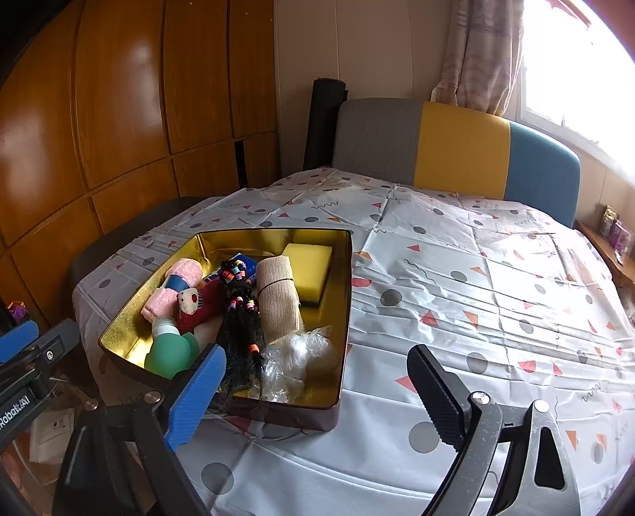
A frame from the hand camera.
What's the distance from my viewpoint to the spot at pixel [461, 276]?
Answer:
35.4 cm
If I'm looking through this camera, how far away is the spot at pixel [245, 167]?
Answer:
118.1 cm
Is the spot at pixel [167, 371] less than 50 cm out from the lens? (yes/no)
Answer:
yes
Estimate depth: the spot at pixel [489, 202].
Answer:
67.4 cm
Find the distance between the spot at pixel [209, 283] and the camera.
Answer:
29.3 cm
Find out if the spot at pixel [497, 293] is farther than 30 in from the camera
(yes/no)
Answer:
no
